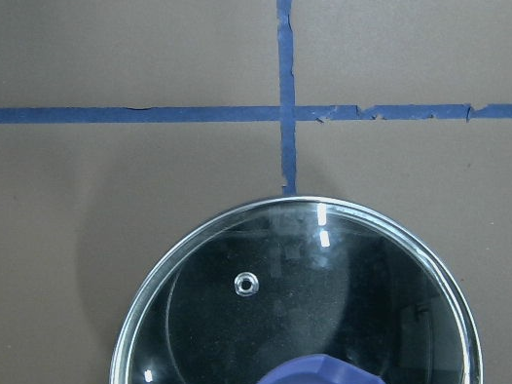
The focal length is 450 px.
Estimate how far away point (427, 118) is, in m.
0.31
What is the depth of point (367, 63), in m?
0.30
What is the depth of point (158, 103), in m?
0.29
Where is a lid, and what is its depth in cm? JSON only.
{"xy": [288, 305], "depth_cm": 25.0}
